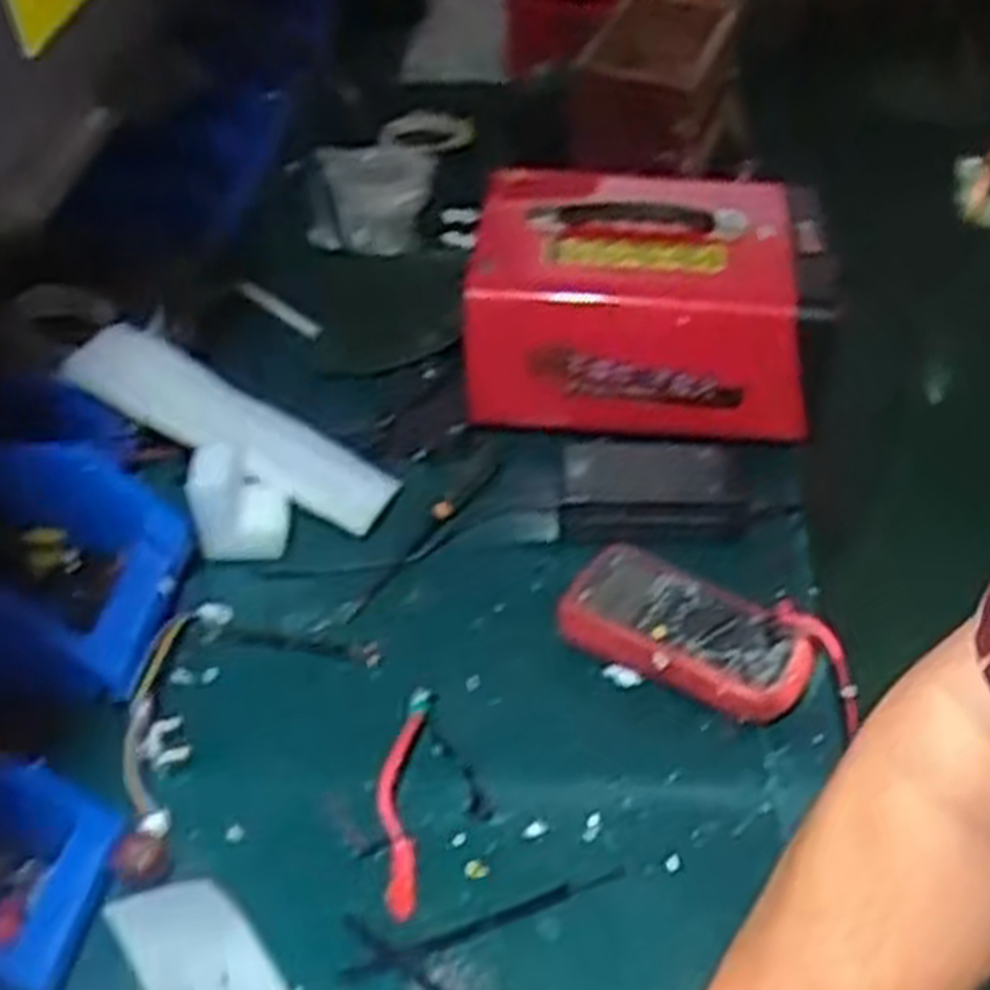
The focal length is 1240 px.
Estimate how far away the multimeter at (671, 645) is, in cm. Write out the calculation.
Opposite edges: (571, 581), (804, 694)
True size ≈ 18.8 cm
Apparent size = sqrt((804 - 571)^2 + (694 - 581)^2) = 259 px
Distance = focal length * true size / apparent size = 1240 * 18.8 / 259 = 90.0 cm
